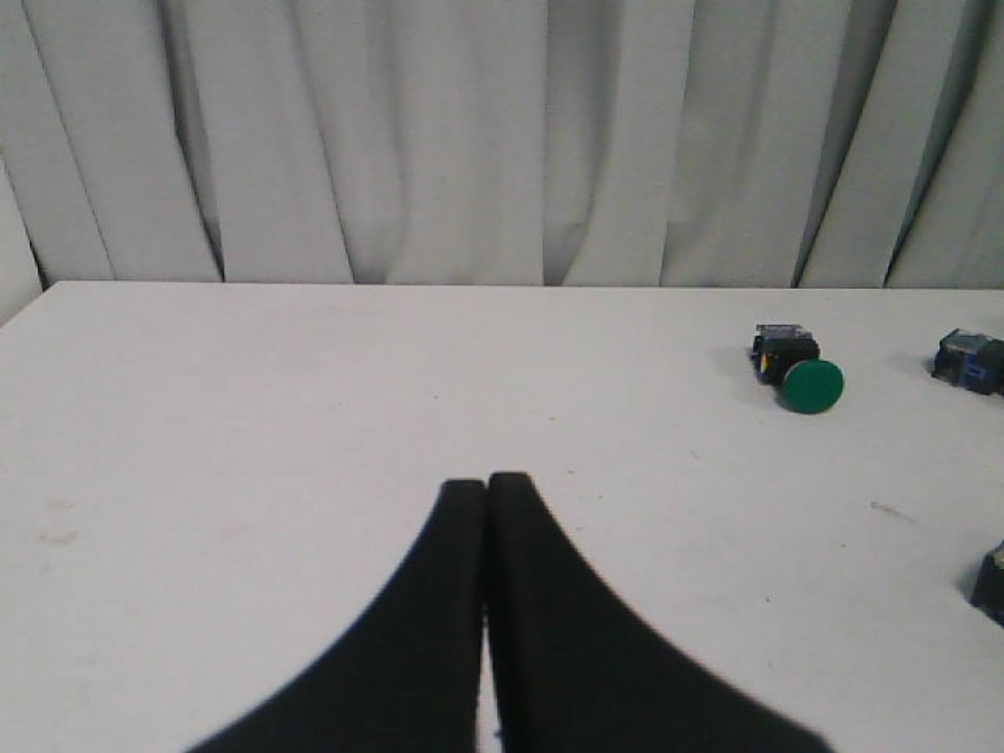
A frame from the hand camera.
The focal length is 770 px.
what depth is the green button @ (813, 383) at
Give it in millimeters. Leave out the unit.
505
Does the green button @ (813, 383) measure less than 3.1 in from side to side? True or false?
true
